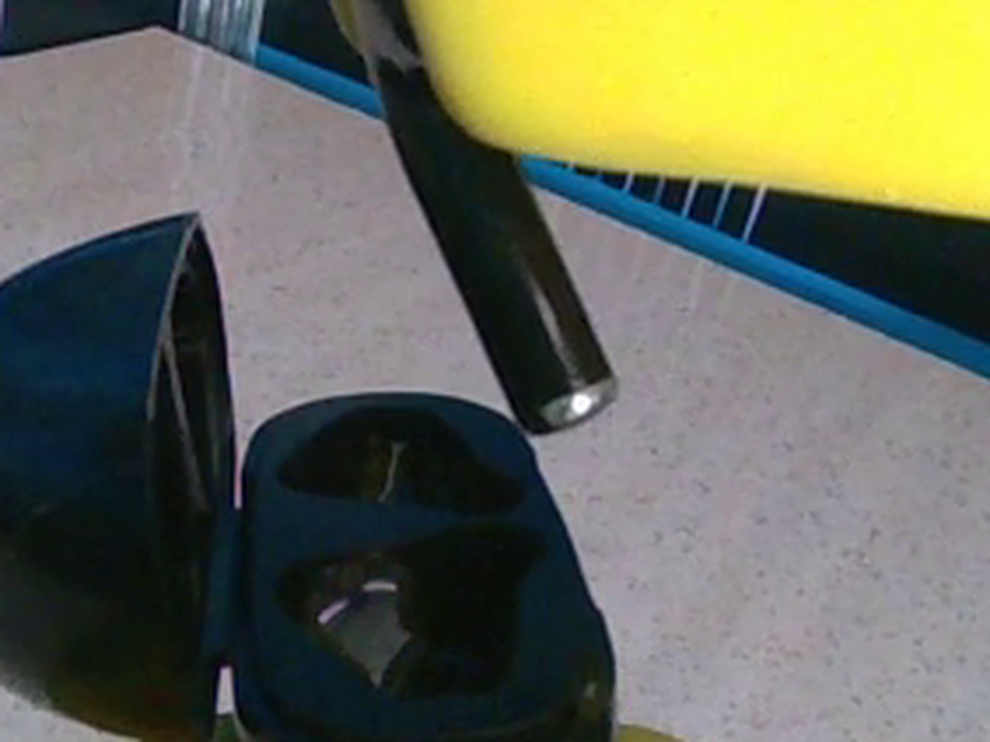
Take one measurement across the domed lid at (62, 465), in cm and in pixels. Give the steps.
Real size: about 2.5 cm
Endpoints: (62, 253), (62, 712)
Apparent size = 712 - 253 = 459 px
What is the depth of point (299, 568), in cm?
7.3
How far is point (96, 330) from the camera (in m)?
0.070
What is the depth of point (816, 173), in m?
0.058
